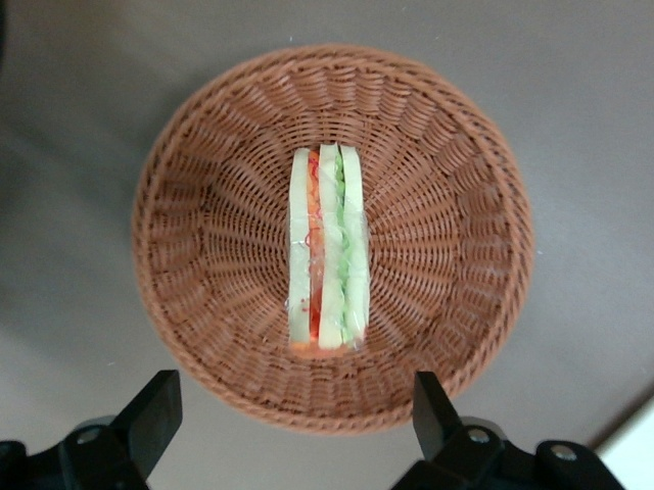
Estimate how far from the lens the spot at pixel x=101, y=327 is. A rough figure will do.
approx. 38 centimetres
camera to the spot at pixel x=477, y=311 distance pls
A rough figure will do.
approx. 31 centimetres
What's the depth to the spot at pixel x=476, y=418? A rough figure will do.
approx. 37 centimetres
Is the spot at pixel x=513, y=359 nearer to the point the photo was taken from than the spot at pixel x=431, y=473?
no
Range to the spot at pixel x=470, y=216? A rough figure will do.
approx. 31 centimetres
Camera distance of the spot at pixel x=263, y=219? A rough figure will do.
approx. 33 centimetres
